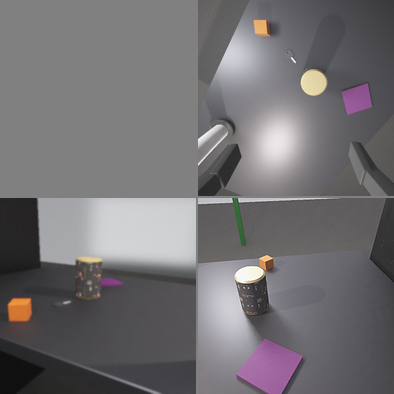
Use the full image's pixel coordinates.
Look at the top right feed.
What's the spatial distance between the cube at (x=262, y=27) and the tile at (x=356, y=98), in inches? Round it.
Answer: Around 16in.
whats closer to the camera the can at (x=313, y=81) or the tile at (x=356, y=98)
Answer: The can.
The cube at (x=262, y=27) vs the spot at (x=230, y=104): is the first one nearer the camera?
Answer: Yes.
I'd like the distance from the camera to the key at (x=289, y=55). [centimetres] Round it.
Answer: Around 42cm.
